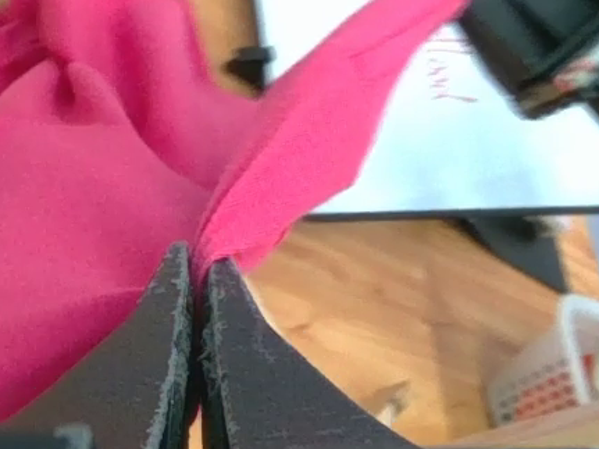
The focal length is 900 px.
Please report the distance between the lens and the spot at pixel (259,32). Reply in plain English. Depth: 29 in.
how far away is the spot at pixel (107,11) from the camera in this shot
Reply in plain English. The depth is 19 in.
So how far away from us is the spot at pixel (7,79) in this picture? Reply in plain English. Looks like 19 in.
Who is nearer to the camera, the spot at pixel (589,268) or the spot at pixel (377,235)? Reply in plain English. The spot at pixel (377,235) is closest.
